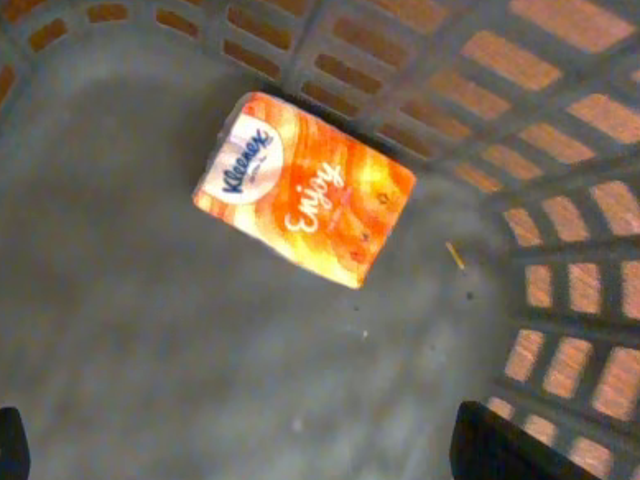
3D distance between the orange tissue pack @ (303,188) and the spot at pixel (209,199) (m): 0.046
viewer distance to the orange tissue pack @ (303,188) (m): 0.259
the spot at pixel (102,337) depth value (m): 0.252
